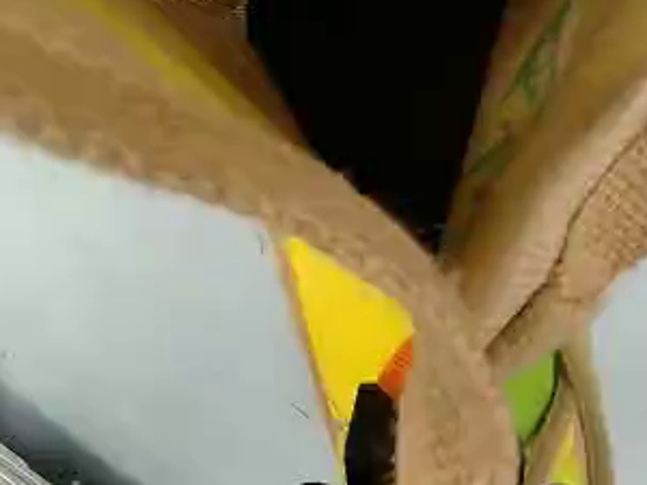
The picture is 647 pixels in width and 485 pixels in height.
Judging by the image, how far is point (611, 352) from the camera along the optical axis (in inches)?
16.24

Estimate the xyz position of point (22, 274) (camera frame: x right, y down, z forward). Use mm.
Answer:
(-257, 31, 512)

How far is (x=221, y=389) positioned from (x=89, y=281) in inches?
5.79

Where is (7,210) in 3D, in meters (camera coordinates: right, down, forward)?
(-0.260, -0.024, 0.501)

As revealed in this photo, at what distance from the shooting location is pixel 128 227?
1.584ft

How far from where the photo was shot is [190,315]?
489mm

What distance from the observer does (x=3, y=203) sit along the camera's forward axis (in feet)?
1.642

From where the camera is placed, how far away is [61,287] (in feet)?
1.666

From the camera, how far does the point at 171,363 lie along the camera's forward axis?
0.502 meters

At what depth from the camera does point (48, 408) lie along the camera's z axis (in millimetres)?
536

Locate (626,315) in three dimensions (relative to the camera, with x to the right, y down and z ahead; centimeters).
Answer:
(26.1, 6.3, 40.3)

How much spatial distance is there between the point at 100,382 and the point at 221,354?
0.119 m

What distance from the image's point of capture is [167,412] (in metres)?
0.513

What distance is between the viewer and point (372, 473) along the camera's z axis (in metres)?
0.126
